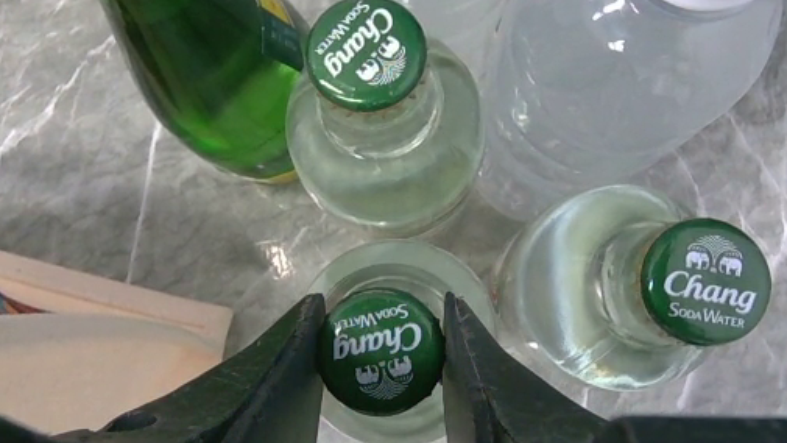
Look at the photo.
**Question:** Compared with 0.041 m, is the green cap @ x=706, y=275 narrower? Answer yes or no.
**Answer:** yes

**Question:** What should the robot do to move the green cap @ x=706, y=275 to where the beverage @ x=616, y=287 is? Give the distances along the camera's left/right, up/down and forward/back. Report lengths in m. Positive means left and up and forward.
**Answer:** 0.013, -0.004, 0.016

